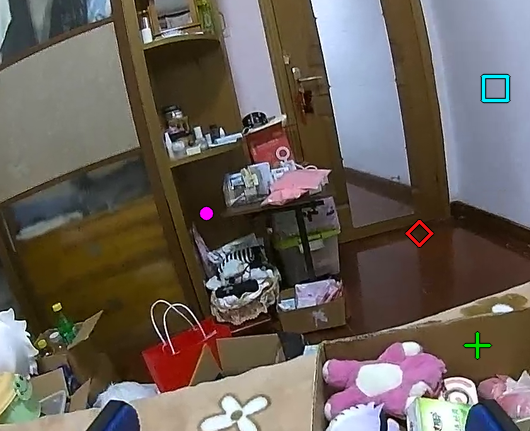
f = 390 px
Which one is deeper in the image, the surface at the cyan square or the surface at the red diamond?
surface at the red diamond
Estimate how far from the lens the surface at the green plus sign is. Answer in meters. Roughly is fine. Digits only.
0.3
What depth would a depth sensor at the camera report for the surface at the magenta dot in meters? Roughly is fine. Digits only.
1.6
